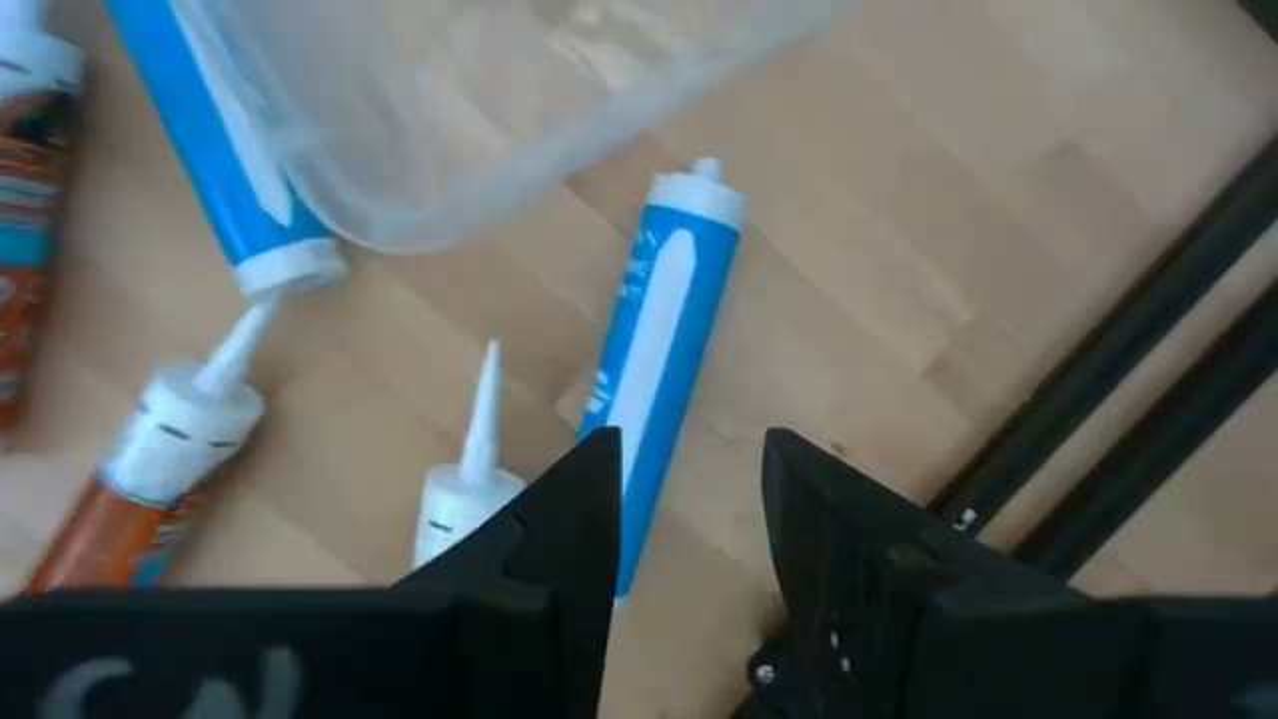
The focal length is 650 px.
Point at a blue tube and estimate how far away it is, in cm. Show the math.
Location: (693, 212)
Opposite edges: (601, 360), (693, 386)
Size in pixels = sqrt((693 - 601)**2 + (386 - 360)**2) = 96 px
Actual size ~ 4.6 cm
Depth = focal length * actual size / size in pixels = 650 * 4.6 / 96 = 31.1 cm
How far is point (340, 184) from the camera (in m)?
0.339
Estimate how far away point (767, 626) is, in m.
0.372
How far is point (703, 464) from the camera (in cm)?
36.4
